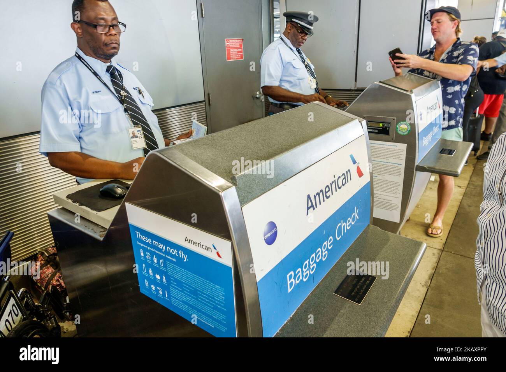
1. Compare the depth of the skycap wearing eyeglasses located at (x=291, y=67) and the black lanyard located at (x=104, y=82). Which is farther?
skycap wearing eyeglasses
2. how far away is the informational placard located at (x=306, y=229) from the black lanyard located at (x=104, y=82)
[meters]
1.19
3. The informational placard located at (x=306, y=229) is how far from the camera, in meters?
1.19
